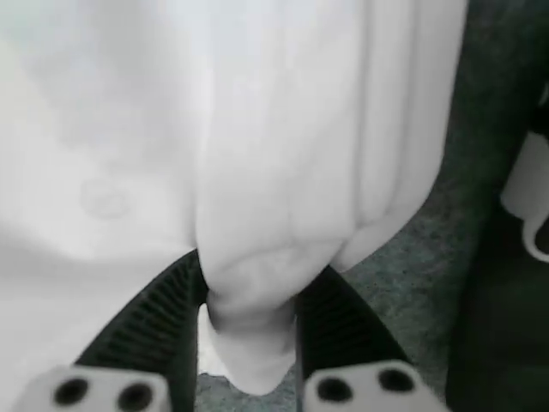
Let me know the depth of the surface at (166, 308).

99 mm

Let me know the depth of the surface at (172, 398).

77 mm

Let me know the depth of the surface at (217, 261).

121 mm

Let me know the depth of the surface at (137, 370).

80 mm

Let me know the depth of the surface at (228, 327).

126 mm

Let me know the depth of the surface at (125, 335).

88 mm

